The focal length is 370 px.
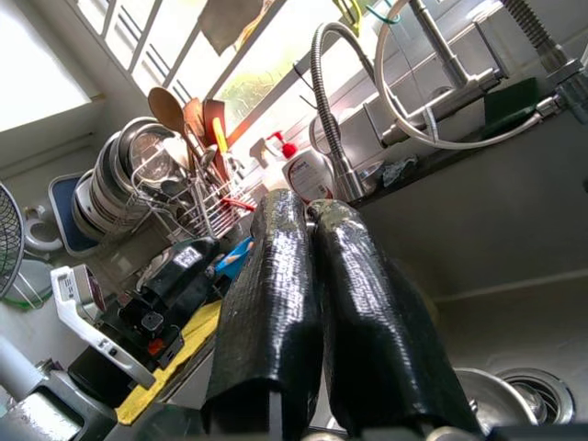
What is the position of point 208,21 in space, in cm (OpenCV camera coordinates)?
(-16.8, -37.8, 70.0)

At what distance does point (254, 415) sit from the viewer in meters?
0.058

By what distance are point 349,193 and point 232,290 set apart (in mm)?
357

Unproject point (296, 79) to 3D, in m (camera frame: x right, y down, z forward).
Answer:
(0.004, -0.252, 0.670)

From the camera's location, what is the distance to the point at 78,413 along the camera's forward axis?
0.764ft

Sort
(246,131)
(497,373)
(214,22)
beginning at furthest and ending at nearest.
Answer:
(246,131)
(214,22)
(497,373)

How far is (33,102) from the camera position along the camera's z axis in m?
0.903

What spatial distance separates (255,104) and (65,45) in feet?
1.998

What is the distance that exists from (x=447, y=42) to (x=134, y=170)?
2.149ft

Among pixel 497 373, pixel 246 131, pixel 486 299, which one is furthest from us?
pixel 246 131

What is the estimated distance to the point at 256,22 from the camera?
0.667 metres

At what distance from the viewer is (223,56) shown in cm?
78.4

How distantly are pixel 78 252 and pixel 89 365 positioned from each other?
2.880 feet

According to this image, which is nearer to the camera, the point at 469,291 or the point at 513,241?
the point at 513,241

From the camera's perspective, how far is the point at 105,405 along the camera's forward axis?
0.248 metres

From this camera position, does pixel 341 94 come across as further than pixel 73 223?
No

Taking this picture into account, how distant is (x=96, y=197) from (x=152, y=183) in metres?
0.248

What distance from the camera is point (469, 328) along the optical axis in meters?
0.550

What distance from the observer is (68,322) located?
0.839ft

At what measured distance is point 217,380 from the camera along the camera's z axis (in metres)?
0.060

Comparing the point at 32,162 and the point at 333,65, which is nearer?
the point at 333,65

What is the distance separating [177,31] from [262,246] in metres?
0.913

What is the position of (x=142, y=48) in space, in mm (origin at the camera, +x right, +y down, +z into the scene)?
(-362, -397, 853)
